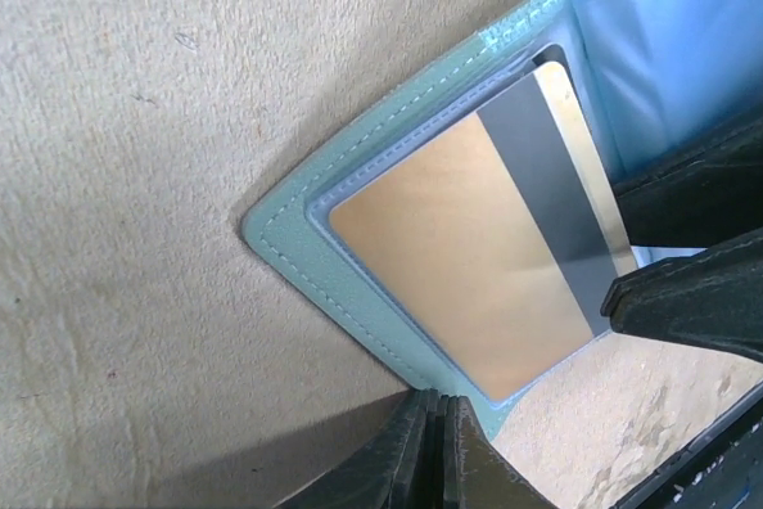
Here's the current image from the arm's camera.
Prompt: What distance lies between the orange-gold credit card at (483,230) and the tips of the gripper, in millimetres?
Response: From the fingertips, the distance to the orange-gold credit card at (483,230) comes to 49 mm.

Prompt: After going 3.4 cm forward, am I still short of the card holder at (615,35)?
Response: yes

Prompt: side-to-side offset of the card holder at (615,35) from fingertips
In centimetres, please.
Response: The lateral move that lines the hand up with the card holder at (615,35) is 4.1 cm to the right.

